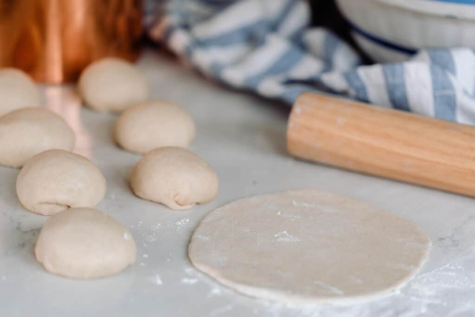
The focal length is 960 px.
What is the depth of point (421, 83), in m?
0.70
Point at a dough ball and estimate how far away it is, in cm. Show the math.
Pixel: (85, 244)
Edge pixels: (36, 242), (136, 248)
Span in pixels = √((136 − 36)² + (248 − 242)²) = 100 px
Real span ≈ 5.8 cm
Distance = focal length × real span / span in pixels = 960 × 5.8 / 100 = 55.7 cm
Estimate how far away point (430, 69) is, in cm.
69.7
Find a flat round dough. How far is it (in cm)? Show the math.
Pixel: (308, 248)
Edge pixels: (190, 244), (427, 254)
Span in pixels = √((427 − 190)² + (254 − 244)²) = 237 px
Real span ≈ 14.6 cm
Distance = focal length × real span / span in pixels = 960 × 14.6 / 237 = 59.1 cm
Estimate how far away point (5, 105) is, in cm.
70.4
